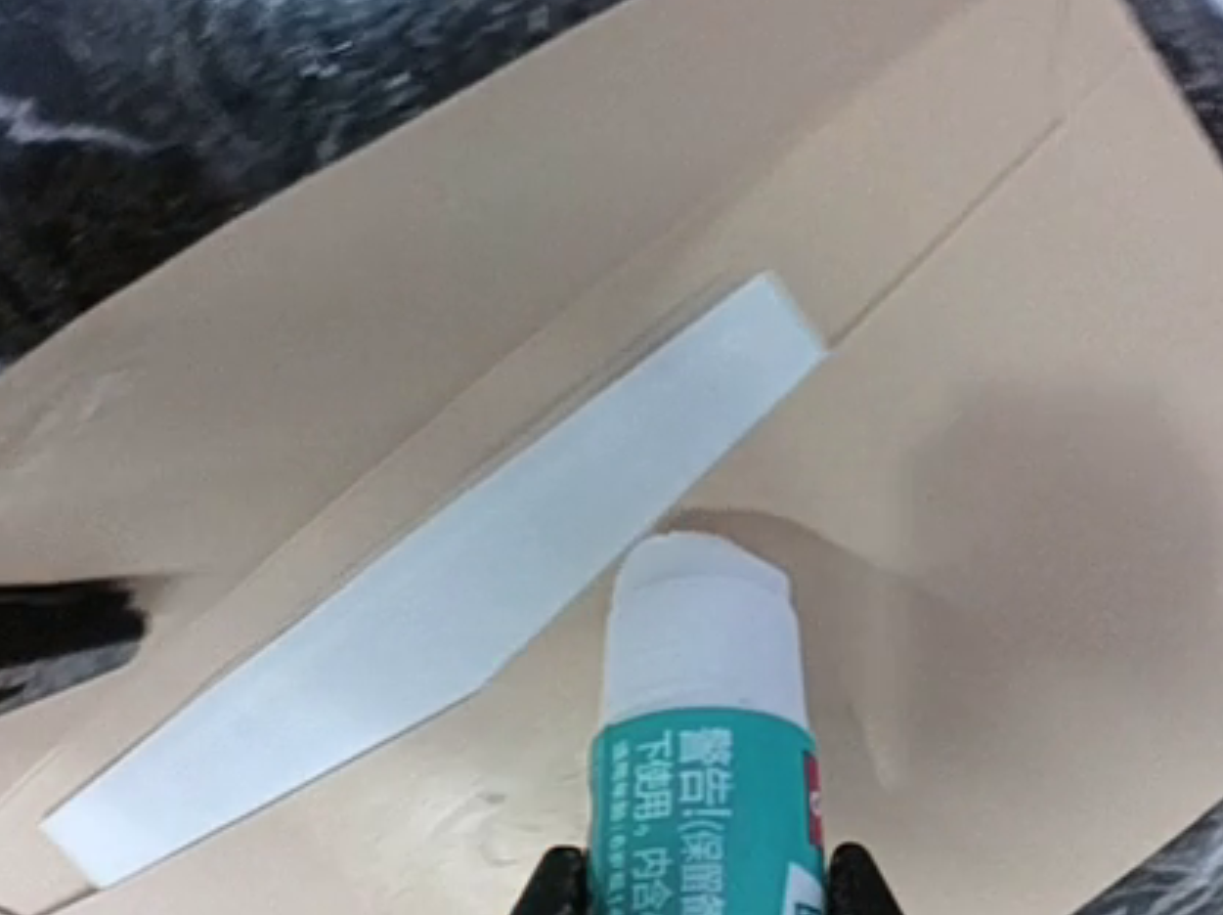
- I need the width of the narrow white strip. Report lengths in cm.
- 2.0 cm
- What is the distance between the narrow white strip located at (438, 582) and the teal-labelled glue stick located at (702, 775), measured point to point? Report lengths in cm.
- 4.5 cm
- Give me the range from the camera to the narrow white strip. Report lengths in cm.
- 11.4 cm
